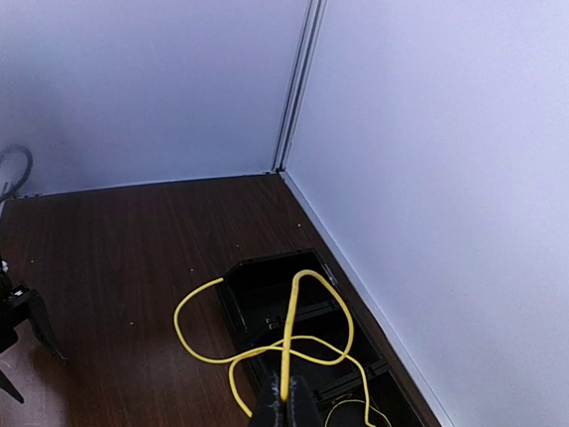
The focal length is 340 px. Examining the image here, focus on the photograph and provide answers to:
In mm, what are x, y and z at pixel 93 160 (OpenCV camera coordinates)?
(-449, -125, 700)

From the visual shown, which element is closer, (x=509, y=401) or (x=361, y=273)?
(x=509, y=401)

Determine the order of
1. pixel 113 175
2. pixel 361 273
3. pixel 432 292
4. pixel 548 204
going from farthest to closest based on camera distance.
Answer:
pixel 113 175 → pixel 361 273 → pixel 432 292 → pixel 548 204

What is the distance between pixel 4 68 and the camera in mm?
467

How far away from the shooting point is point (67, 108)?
0.59 m

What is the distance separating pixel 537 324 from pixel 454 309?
14.6 centimetres

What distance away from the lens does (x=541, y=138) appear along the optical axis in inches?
12.39

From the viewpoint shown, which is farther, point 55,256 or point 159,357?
point 55,256

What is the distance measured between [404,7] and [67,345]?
2.520ft

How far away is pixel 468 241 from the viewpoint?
1.434 ft

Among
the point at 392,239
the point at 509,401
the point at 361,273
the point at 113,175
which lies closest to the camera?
the point at 509,401

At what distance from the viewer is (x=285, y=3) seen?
651 mm

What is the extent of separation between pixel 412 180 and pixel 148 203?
540mm

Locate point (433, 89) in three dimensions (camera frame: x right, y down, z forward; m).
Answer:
(0.229, -0.188, 0.458)

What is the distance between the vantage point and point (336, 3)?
0.62 meters

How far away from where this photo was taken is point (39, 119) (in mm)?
575

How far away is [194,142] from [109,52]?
308mm

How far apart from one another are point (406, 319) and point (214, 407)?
0.36m

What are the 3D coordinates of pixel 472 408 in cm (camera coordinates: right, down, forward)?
(30.2, 31.1, 41.9)

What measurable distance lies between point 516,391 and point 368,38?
0.64m

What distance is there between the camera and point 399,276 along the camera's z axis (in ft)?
1.89

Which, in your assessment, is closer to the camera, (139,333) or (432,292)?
(139,333)

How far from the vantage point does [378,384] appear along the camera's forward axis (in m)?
0.45
